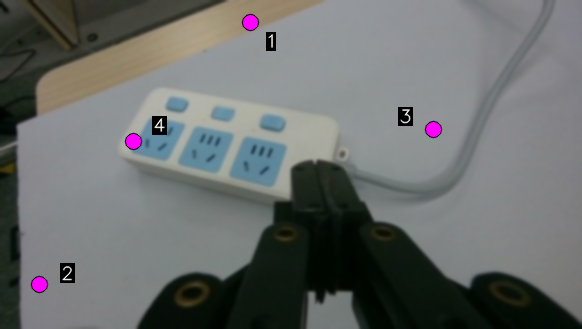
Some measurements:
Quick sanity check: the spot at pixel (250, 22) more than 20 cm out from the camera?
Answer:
Yes
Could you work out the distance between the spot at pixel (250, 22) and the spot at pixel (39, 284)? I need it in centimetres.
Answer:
32.7 cm
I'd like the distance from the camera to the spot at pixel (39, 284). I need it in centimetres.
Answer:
21.8 cm
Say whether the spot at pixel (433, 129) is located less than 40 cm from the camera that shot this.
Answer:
Yes
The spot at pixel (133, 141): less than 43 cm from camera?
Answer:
Yes
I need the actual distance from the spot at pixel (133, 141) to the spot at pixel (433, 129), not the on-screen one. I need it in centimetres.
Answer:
24.2 cm
